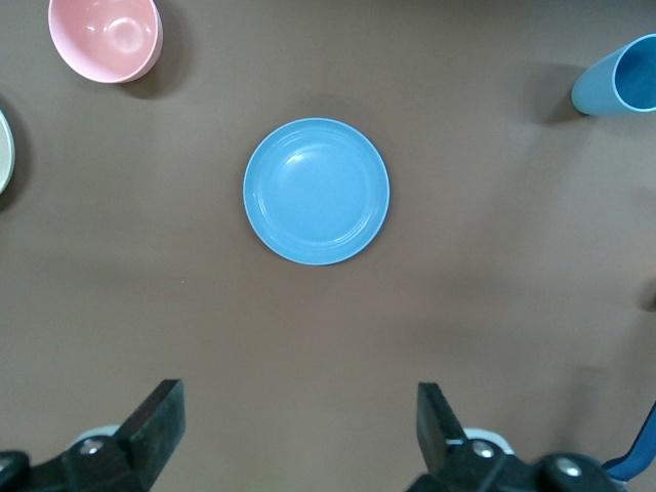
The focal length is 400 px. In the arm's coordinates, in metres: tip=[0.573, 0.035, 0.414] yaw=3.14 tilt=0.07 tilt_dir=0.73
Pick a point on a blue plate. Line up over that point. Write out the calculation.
Blue plate: at (315, 181)
Where the gripper would land: (334, 243)
Error right in the picture ≈ -0.026 m
Error up in the picture ≈ 0.087 m
Picture right, in the arm's axes = (cos(yaw), sin(yaw)) = (cos(3.14), sin(3.14)) = (-1.000, 0.002)
Picture up, in the arm's axes = (-sin(yaw), cos(yaw)) = (-0.002, -1.000)
Move = error right × picture right + error up × picture up = -0.026 × (-1.000, 0.002) + 0.087 × (-0.002, -1.000) = (0.026, -0.087) m
New position = tip + move = (0.573, 0.035) + (0.026, -0.087) = (0.599, -0.052) m
Distance to move = √(0.026² + (-0.087)²) = 0.091 m
Lined up before moving (within 0.02 m)? 0.091 ≥ 0.02, so no
